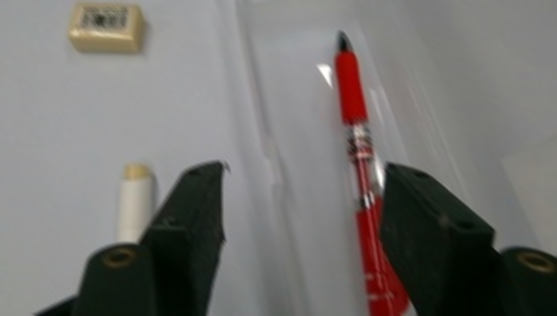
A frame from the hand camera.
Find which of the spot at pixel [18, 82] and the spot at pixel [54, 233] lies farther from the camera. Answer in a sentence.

Of the spot at pixel [18, 82] and the spot at pixel [54, 233], the one with the larger depth is the spot at pixel [18, 82].

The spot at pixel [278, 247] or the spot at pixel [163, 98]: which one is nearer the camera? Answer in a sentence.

For the spot at pixel [278, 247] versus the spot at pixel [163, 98], closer to the camera is the spot at pixel [278, 247].

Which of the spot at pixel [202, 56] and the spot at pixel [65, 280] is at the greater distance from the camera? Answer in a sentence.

Looking at the spot at pixel [202, 56] and the spot at pixel [65, 280], the one further back is the spot at pixel [202, 56].

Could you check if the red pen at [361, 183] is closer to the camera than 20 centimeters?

yes

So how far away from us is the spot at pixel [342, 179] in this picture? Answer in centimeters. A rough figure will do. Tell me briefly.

The spot at pixel [342, 179] sits 18 centimeters from the camera.

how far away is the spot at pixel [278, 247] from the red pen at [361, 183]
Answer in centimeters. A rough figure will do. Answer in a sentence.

Measured point to point, the red pen at [361, 183] and the spot at pixel [278, 247] are 5 centimeters apart.

